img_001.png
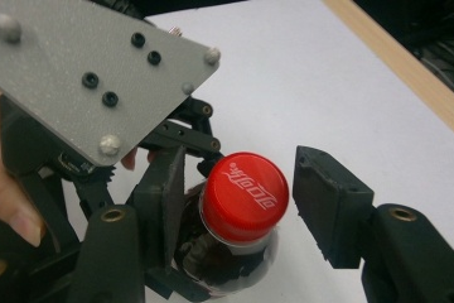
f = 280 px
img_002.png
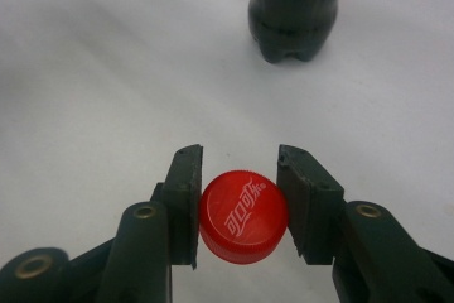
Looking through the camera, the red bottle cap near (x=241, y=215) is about 0.083 metres away.
